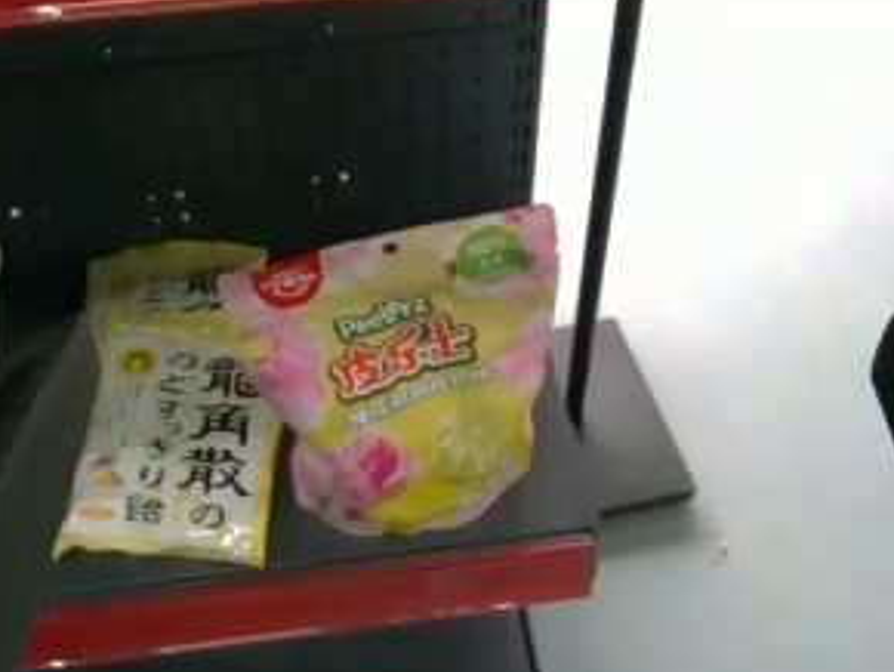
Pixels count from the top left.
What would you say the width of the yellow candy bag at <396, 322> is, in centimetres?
about 15.2 cm
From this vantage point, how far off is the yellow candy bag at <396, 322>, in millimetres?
about 532 mm
